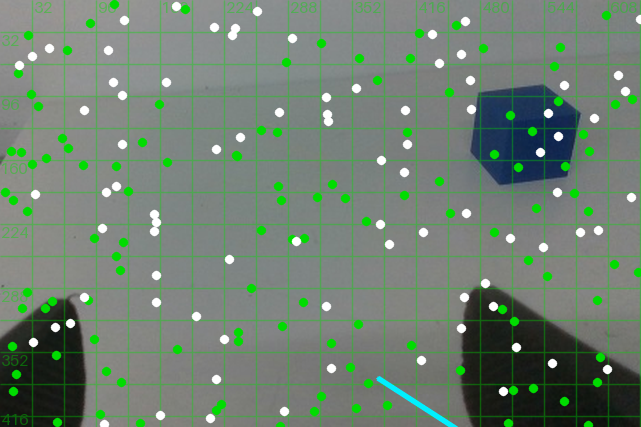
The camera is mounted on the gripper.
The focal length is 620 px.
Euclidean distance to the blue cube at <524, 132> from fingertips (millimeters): 347
